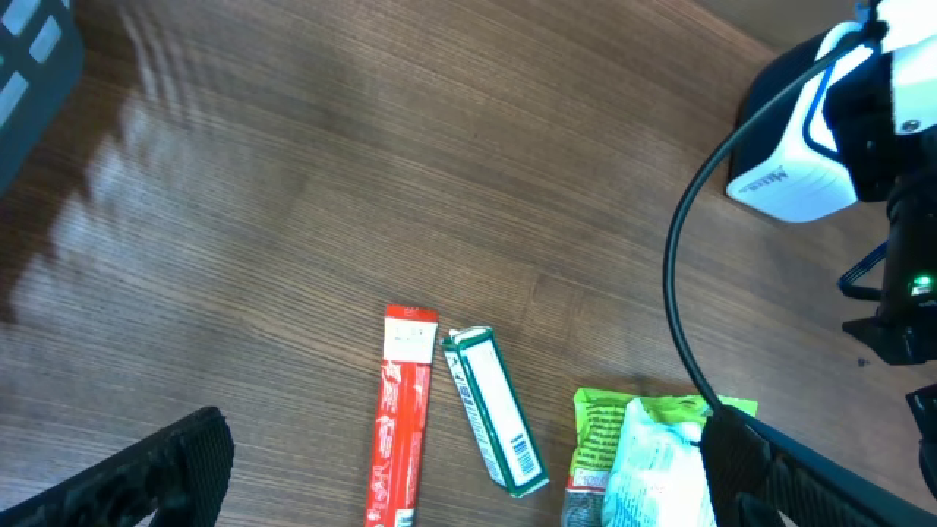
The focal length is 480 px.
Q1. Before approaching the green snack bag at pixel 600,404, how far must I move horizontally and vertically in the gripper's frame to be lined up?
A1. right by 8.5 centimeters / down by 14.4 centimeters

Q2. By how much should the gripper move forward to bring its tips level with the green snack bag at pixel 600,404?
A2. approximately 16.6 centimeters

